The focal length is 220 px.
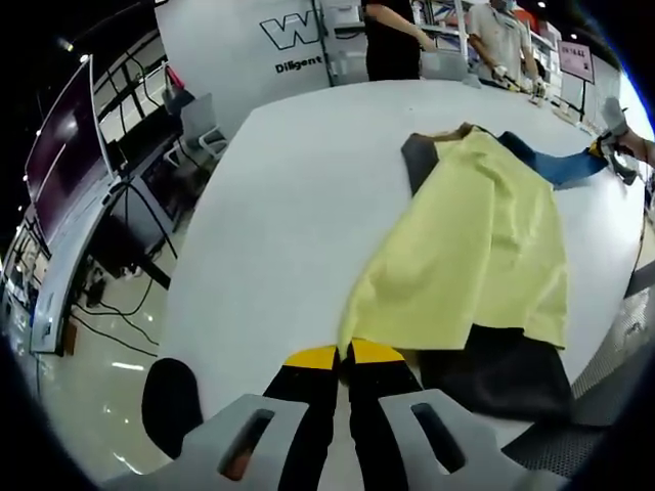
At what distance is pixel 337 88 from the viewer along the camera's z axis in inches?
31.50

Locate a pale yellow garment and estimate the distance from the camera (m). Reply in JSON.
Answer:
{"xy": [476, 251], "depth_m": 0.154}

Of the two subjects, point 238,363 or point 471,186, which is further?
point 471,186

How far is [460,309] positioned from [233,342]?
0.18m

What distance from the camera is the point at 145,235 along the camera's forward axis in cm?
155.1

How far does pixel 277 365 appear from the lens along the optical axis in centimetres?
14.3

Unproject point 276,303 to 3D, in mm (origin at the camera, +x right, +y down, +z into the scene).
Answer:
(-48, 50, 179)

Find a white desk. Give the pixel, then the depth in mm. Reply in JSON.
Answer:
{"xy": [297, 194], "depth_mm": 275}

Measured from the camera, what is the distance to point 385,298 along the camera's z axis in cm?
14.3

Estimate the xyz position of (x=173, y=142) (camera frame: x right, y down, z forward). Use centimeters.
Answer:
(-155.7, -100.2, 152.2)

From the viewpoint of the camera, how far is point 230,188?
13.03 inches

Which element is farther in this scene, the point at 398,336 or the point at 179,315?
the point at 179,315

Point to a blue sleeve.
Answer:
(558, 164)

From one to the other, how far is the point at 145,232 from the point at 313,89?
2.41 meters

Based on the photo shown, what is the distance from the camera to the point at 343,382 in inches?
4.78

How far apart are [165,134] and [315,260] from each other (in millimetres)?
2613

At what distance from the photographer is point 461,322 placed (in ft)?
0.40

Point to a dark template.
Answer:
(503, 373)

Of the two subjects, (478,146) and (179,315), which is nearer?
(179,315)

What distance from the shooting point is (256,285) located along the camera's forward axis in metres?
0.20
